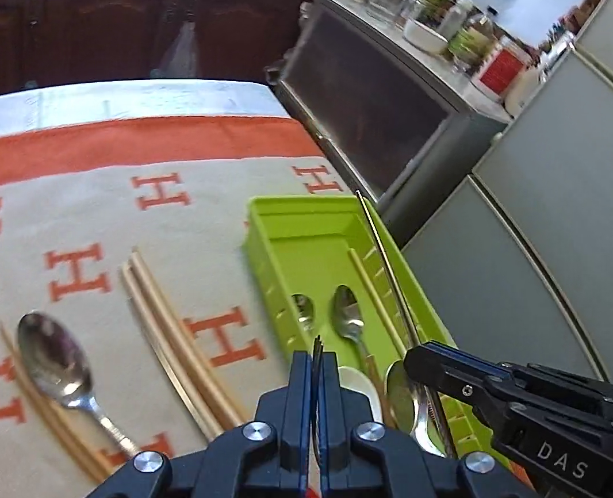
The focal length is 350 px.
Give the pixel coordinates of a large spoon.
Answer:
(54, 361)

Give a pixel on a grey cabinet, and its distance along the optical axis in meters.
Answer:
[584, 180], 0.435 meters

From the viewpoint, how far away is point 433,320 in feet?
0.86

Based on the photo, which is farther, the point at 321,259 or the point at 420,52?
the point at 420,52

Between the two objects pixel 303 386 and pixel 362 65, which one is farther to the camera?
pixel 362 65

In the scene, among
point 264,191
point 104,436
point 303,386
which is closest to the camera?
point 303,386

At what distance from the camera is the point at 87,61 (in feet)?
2.27

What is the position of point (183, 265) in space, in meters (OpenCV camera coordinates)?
(-0.094, 0.012, 0.261)

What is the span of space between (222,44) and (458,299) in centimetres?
90.7

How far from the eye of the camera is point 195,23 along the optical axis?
78.1cm

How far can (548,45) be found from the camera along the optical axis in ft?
1.69

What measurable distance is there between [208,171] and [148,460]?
0.996 feet

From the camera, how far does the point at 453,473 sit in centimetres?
6.3

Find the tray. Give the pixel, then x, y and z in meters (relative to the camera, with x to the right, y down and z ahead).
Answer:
(278, 217), at (-0.023, -0.026, 0.293)

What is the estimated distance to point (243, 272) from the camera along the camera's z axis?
0.28 m

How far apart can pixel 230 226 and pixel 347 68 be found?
0.69 metres

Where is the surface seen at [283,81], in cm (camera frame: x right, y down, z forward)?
(-7.4, -51.7, 100.6)

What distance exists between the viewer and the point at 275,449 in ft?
0.24

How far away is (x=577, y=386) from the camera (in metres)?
0.14

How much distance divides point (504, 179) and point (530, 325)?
0.27 metres
